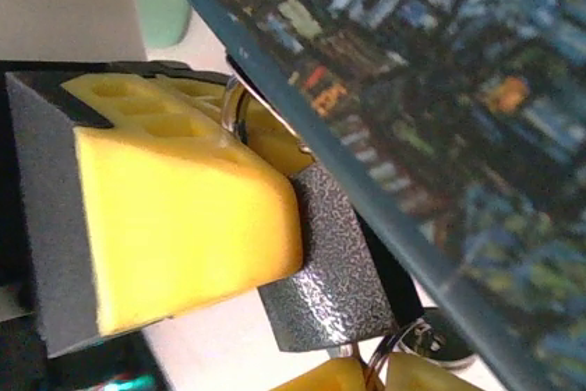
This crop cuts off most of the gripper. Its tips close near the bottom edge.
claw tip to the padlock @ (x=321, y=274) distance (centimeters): 2
